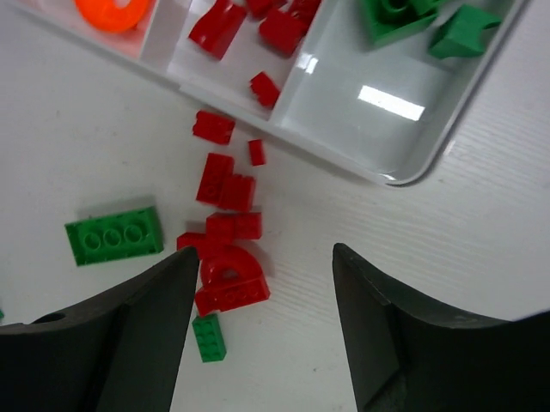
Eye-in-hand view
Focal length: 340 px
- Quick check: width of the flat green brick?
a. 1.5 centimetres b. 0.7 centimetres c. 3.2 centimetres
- c
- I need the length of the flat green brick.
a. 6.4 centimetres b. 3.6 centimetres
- a
